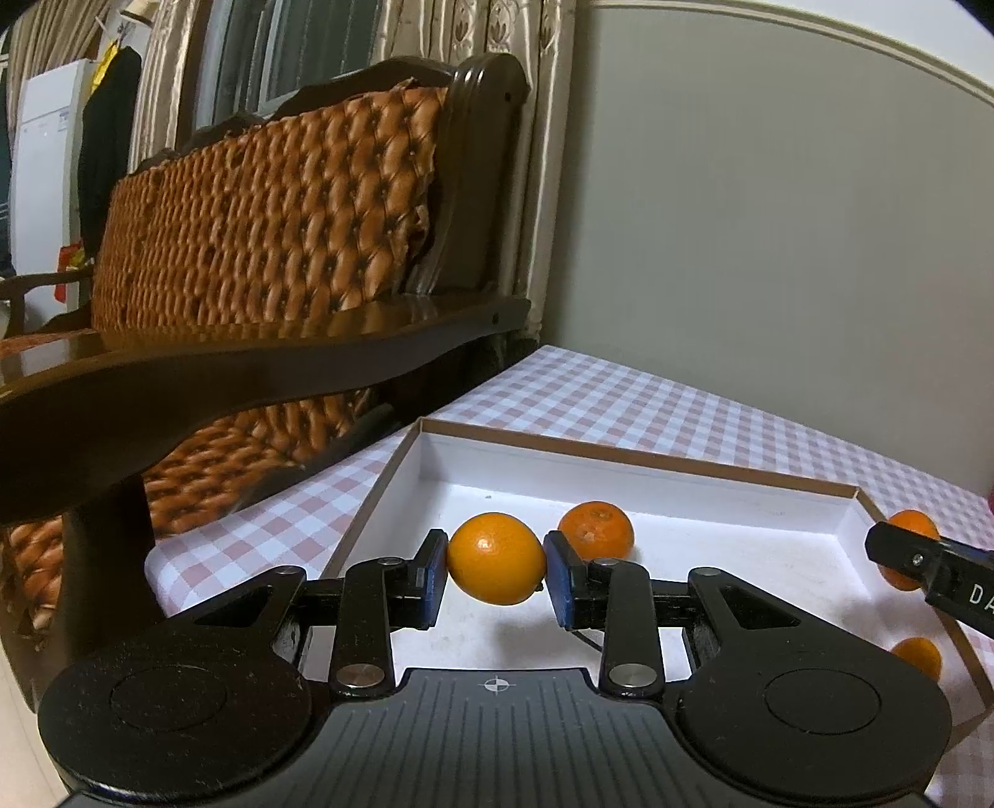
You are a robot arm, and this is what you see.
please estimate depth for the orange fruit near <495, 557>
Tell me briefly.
The z-distance from the camera to the orange fruit near <495, 557> is 13.4 cm.
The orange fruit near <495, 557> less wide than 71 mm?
Yes
